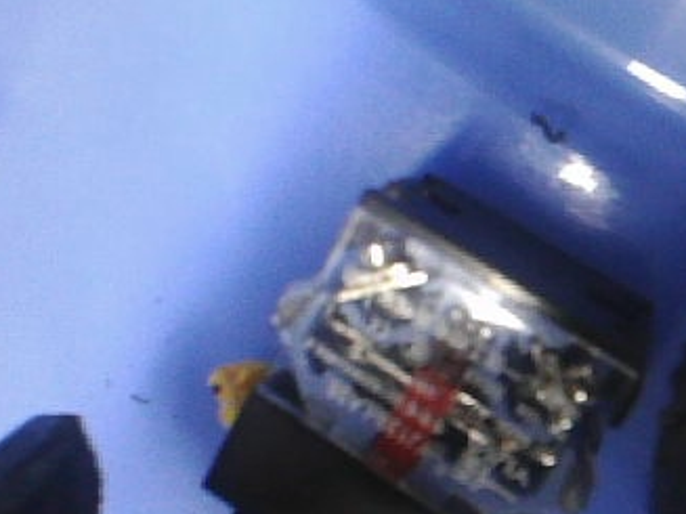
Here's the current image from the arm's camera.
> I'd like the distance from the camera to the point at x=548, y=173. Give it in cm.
12.6 centimeters
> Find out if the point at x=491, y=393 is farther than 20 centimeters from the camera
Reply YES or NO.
NO
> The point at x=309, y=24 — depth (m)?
0.134 meters
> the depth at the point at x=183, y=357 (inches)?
5.9 inches
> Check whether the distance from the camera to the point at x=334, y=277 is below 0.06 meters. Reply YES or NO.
NO
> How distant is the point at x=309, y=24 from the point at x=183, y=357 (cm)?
5.2 centimeters
